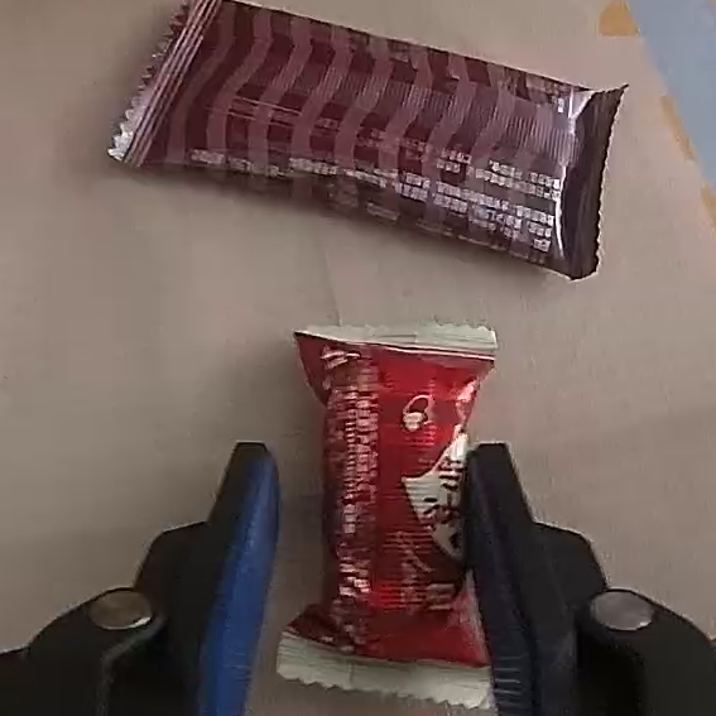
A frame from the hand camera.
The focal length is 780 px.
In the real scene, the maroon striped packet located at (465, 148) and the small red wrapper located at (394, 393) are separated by five centimetres, point to point.
